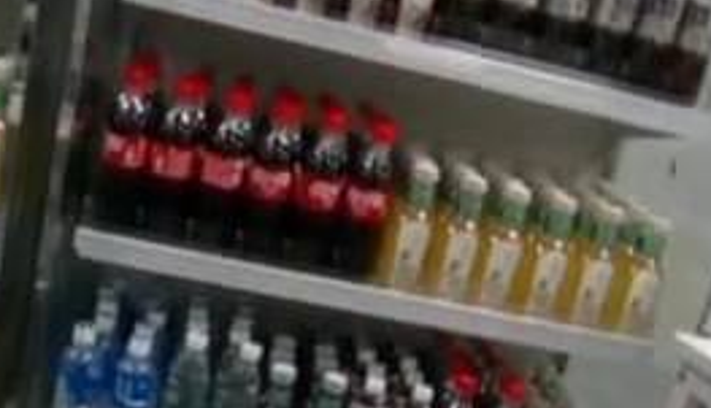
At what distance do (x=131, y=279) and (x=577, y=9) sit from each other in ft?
2.654

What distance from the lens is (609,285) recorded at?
1.389 m

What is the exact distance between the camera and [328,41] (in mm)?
1267

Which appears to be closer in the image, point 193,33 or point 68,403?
point 68,403

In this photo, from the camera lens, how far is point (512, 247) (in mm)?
1349

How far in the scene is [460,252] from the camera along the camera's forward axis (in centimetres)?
133.9

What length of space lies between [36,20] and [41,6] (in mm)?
17

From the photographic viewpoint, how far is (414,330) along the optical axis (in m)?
1.565

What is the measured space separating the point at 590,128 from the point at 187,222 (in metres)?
0.784

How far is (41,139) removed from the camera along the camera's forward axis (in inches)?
44.60

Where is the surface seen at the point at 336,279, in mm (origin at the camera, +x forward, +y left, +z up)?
(1289, 29, -111)

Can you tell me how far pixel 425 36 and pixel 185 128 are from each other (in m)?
0.365

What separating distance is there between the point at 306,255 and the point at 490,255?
27.5 centimetres

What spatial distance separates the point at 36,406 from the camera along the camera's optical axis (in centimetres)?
126.4

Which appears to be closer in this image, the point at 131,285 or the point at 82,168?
the point at 82,168

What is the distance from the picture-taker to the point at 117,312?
139.4 cm

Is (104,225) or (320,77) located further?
(320,77)

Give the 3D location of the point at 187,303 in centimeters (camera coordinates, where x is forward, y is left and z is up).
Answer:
(147.7, 28.2, -16.8)

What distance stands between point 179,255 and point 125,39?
38.8 centimetres

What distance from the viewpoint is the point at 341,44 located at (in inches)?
49.86

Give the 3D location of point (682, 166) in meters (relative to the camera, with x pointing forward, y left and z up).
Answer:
(1.437, -0.510, 0.055)
